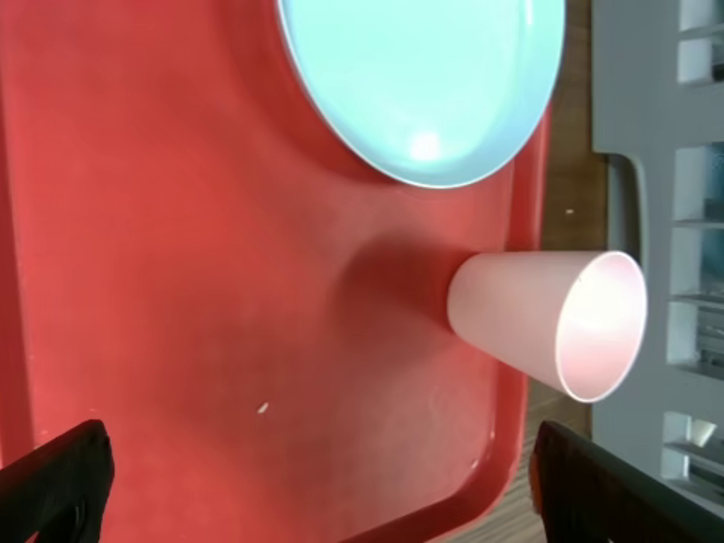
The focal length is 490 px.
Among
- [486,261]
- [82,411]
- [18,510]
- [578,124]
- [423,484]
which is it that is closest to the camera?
[18,510]

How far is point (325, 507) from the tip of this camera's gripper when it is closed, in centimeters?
20.6

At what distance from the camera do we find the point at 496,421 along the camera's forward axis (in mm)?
343

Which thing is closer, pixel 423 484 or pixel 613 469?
pixel 613 469

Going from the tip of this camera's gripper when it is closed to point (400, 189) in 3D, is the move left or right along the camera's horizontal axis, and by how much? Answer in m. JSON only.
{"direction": "right", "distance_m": 0.029}

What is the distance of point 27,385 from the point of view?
0.184 metres

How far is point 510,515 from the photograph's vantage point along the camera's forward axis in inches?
14.76

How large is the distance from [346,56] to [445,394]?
0.680 feet

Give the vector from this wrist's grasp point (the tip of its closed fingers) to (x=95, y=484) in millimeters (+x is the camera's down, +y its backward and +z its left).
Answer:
(5, 10, 40)

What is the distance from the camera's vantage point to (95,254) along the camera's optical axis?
0.630ft

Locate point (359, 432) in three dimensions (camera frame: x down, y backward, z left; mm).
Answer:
(92, -281, 2)

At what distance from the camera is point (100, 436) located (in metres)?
0.088

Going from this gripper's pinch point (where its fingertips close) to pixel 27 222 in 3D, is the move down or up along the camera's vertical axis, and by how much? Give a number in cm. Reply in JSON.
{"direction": "up", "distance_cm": 5.3}

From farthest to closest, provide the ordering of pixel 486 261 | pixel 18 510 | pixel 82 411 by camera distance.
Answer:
pixel 486 261
pixel 82 411
pixel 18 510

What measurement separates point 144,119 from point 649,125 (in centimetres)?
31.5

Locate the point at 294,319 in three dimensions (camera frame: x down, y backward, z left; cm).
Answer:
(2.4, -24.8, 3.5)

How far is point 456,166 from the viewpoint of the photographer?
0.922 ft

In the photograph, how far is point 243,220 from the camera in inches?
8.87

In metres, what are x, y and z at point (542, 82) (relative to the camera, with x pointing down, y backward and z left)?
(-0.113, -0.299, -0.107)

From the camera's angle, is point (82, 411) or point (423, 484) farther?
point (423, 484)

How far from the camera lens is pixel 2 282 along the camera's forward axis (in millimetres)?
171

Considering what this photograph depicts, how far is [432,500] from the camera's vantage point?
1.055 feet

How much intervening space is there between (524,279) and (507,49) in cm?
14.3

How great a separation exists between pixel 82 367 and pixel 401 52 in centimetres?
21.6

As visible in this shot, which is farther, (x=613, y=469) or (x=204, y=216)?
(x=204, y=216)

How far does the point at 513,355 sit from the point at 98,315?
19.9 cm

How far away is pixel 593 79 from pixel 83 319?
35.5cm
